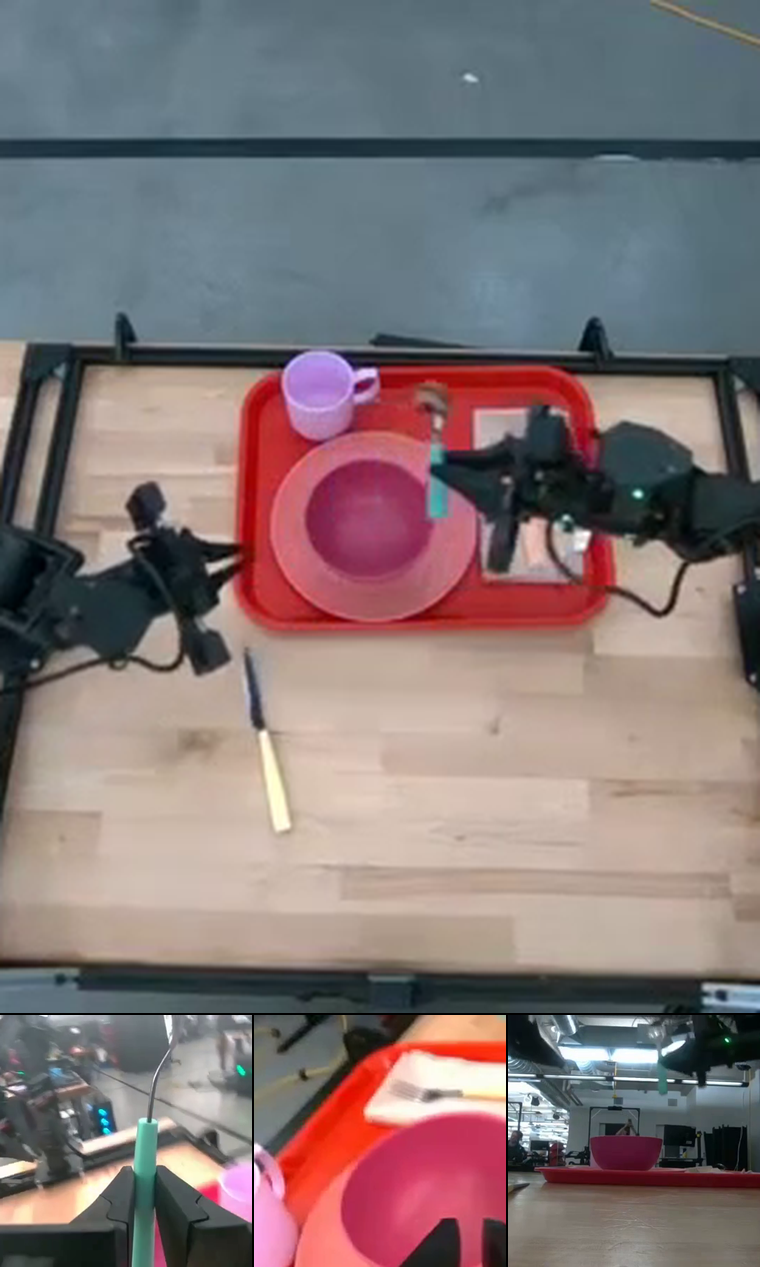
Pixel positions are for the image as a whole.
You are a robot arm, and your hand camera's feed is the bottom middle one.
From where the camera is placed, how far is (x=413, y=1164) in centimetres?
35.0

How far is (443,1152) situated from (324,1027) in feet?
10.037

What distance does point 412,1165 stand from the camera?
0.350 m

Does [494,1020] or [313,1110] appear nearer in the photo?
[313,1110]

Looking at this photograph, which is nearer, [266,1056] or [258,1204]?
[258,1204]

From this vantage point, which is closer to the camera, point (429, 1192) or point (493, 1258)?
point (493, 1258)

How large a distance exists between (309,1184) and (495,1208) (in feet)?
0.737

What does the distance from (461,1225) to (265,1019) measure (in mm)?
3759

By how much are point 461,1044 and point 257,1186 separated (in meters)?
0.333

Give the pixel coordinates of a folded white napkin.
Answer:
[458, 1108]

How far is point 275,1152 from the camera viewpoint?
1.694 feet

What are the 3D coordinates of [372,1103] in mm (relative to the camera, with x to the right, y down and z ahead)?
(-7, -44, 511)

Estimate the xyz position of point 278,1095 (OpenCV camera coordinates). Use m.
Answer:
(-0.604, -0.268, 2.644)

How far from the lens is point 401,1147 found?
348 millimetres

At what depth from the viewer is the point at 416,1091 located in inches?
20.38

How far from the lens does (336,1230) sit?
377 millimetres

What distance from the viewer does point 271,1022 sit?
3.672 metres

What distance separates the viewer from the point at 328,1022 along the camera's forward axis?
3.295 m
